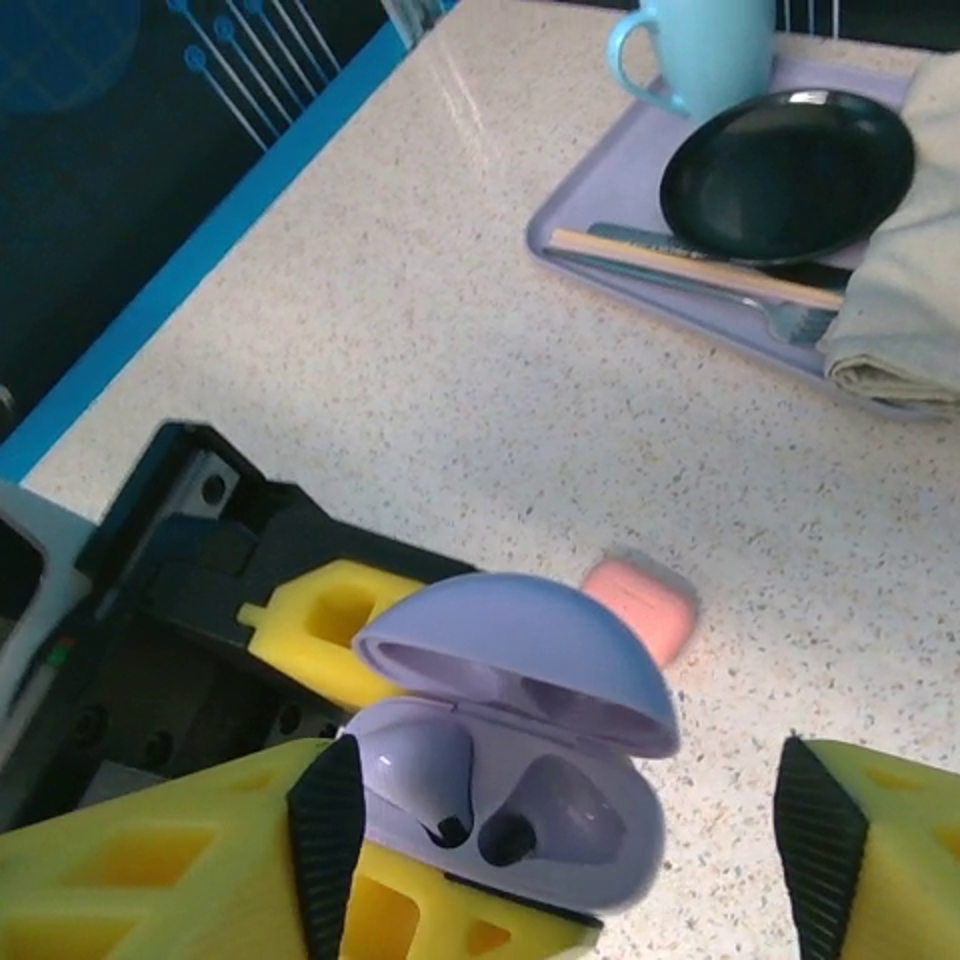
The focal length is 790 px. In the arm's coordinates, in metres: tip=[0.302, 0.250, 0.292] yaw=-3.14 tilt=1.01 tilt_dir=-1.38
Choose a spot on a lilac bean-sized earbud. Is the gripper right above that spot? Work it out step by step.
Lilac bean-sized earbud: pixel (417, 761)
Where the gripper would land: (602, 799)
Gap right in the picture ≈ -0.024 m
Gap up in the picture ≈ 0.005 m
Picture right, in the arm's axes = (cos(yaw), sin(yaw)) = (cos(-3.14), sin(-3.14)) = (-1.000, -0.002)
Picture up, in the arm's axes = (-sin(yaw), cos(yaw)) = (0.002, -1.000)
Move = gap right × picture right + gap up × picture up = -0.024 × (-1.000, -0.002) + 0.005 × (0.002, -1.000) = (0.024, -0.005) m
New position = tip + move = (0.302, 0.250) + (0.024, -0.005) = (0.326, 0.245) m
Length of the move = √(0.024² + (-0.005)²) = 0.025 m
Lined up (within 0.02 m)? 0.025 ≥ 0.02, so no
